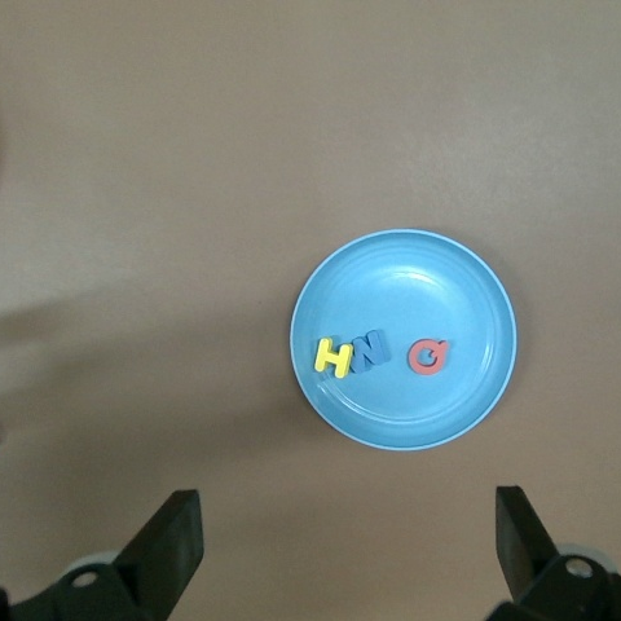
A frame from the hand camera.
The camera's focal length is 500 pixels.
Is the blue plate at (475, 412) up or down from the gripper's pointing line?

down

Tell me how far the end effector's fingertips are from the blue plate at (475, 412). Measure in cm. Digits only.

30.3

